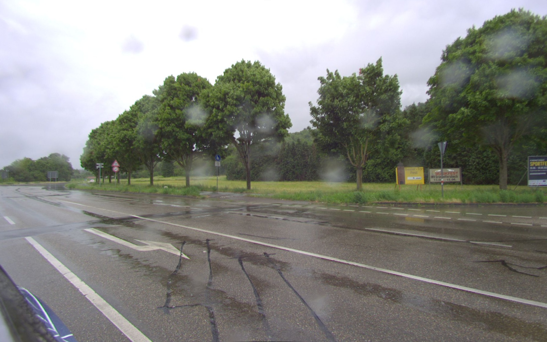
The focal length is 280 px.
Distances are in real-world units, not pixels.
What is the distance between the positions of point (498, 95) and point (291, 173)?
145 feet

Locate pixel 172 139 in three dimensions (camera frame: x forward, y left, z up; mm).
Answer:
(27484, 9324, 2865)

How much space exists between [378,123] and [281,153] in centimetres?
4201

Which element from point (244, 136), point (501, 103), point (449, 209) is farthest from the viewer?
point (244, 136)

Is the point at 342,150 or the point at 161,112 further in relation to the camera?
the point at 161,112

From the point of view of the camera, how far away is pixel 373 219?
14925 millimetres

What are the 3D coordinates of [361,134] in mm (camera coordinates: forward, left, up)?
(19589, -6388, 2375)

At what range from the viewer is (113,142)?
37.3 metres

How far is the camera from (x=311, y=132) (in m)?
21.6

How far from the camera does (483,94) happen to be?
1659 centimetres

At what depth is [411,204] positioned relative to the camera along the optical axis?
14.1 m

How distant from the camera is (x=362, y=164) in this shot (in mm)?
20316

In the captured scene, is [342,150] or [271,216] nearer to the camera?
[271,216]

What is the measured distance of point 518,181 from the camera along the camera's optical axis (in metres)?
33.4

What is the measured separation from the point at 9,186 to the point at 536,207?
95895 millimetres

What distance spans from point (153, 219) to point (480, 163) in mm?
40411

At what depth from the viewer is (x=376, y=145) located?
20497mm

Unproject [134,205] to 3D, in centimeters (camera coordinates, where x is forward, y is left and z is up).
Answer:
(1493, 710, -183)

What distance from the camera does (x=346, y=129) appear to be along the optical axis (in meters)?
19.7

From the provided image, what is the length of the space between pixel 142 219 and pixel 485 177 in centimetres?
4017

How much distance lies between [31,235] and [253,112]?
16.2 meters

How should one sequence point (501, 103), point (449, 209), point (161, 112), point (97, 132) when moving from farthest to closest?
point (97, 132) → point (161, 112) → point (501, 103) → point (449, 209)
